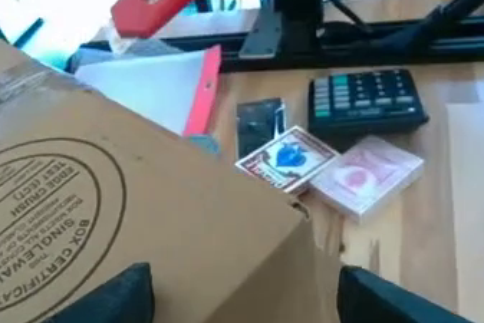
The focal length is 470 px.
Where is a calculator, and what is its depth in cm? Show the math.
Position in the image: (371, 94)
Edge pixels: (309, 109), (419, 98)
Size in pixels = sqrt((419 - 309)**2 + (109 - 98)**2) = 111 px
Physical size ~ 11.7 cm
Depth = focal length * physical size / size in pixels = 470 * 11.7 / 111 = 49.5 cm
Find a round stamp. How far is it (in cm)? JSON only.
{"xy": [7, 240], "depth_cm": 13.0}
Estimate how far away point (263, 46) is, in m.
0.646
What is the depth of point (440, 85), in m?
0.541
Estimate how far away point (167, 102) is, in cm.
62.5
